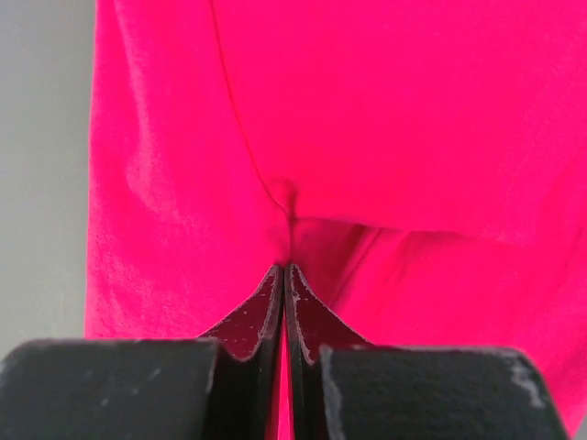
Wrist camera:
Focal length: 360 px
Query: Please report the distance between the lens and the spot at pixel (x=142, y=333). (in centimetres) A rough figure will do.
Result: about 16 cm
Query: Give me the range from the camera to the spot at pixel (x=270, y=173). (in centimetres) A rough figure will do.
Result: about 13 cm
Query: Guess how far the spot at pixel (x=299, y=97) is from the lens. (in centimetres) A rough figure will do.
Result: about 13 cm
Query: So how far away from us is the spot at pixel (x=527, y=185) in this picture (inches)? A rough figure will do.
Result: about 5 in
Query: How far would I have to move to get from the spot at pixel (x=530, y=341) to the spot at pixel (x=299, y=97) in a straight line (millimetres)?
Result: about 126 mm
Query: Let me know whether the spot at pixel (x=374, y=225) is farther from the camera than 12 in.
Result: no
